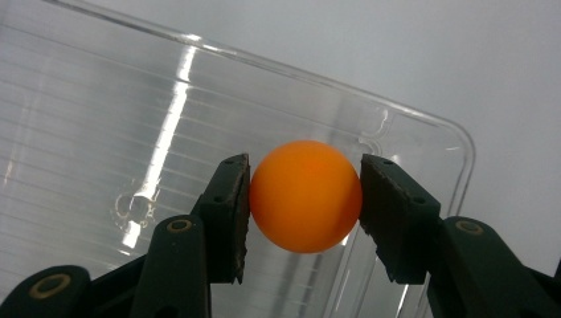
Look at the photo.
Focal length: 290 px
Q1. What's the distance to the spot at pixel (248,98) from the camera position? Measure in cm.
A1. 16.7 cm

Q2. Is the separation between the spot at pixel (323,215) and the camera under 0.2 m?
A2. Yes

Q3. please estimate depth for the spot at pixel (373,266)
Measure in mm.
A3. 174 mm

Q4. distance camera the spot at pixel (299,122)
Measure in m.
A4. 0.168 m

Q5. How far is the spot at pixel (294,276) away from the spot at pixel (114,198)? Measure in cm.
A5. 11.6 cm

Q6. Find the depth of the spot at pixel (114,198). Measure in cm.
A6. 16.8 cm

